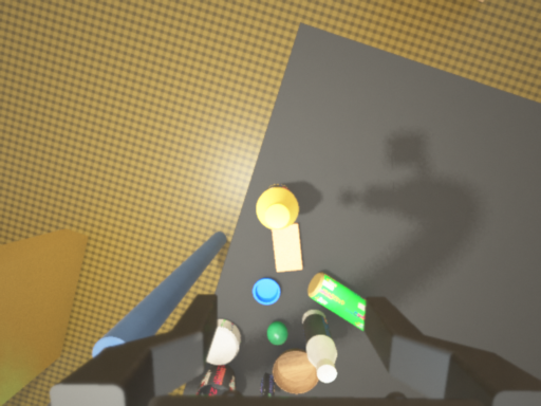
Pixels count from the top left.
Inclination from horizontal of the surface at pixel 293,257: 0 deg
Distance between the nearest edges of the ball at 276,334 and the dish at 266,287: 4.1 cm
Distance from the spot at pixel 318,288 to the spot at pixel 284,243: 10.4 cm
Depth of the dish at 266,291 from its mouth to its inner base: 1.3 cm
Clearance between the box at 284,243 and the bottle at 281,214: 2.0 cm
